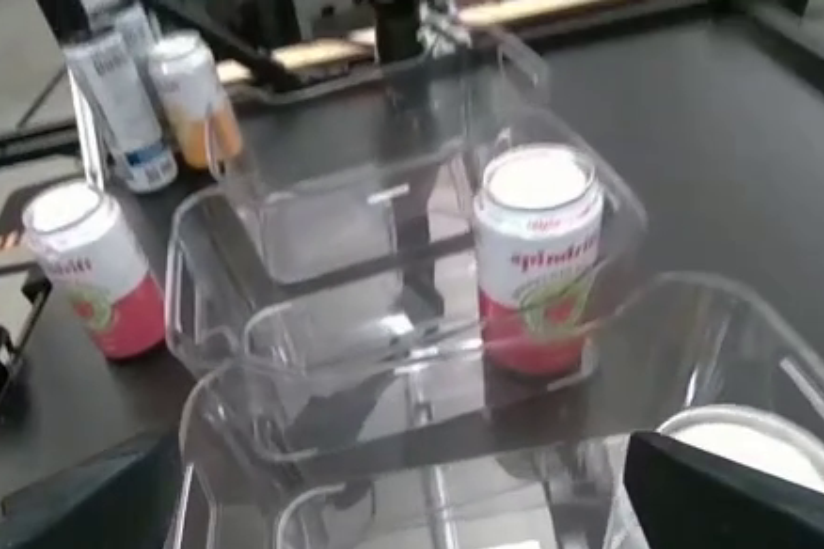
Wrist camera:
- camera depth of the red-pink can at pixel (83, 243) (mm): 386
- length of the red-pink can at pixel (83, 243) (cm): 12.7
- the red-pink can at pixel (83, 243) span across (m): 0.057
